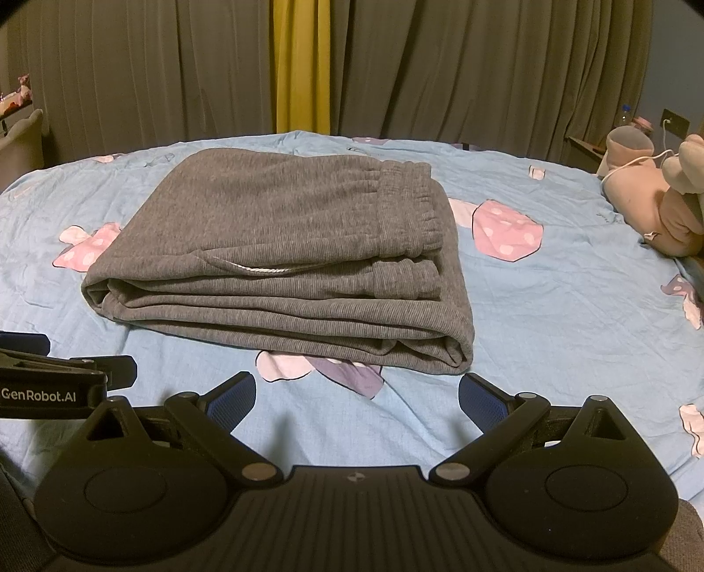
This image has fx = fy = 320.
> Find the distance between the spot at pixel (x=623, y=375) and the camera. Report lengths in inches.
9.0
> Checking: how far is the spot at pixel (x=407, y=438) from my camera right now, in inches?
7.7
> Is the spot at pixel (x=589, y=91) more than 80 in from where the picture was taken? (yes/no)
no
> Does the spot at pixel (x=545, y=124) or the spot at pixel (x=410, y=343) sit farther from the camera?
spot at pixel (x=545, y=124)
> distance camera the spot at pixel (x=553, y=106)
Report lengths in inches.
40.0
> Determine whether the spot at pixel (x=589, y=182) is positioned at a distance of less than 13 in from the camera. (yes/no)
no
